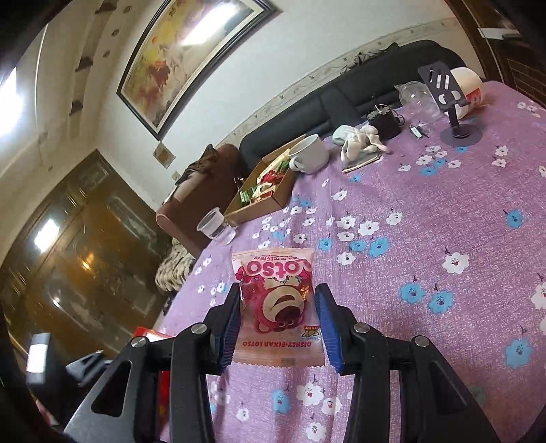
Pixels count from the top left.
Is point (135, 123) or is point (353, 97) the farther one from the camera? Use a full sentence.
Between point (135, 123) and point (353, 97), the object deeper in the scene is point (135, 123).

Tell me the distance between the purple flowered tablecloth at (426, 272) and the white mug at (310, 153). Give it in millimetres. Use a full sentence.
The straight-line distance between the purple flowered tablecloth at (426, 272) and the white mug at (310, 153) is 343 millimetres.

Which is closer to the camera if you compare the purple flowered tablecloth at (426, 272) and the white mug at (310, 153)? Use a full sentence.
Of the purple flowered tablecloth at (426, 272) and the white mug at (310, 153), the camera is closer to the purple flowered tablecloth.

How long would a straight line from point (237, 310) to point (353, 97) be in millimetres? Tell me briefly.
Point (237, 310) and point (353, 97) are 1363 millimetres apart.

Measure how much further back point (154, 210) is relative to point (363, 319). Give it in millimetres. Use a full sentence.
In this image, point (154, 210) is behind point (363, 319) by roughly 2862 millimetres.

